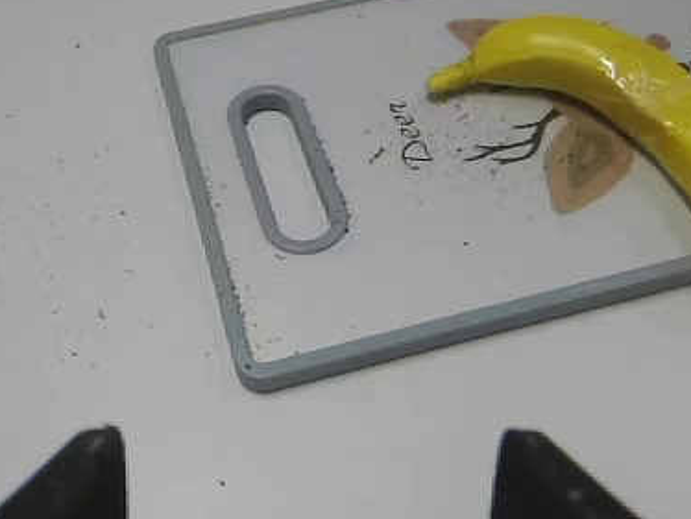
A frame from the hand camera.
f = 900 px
is the spot at pixel (468, 342) nearer to camera compared to the spot at pixel (241, 48)
Yes

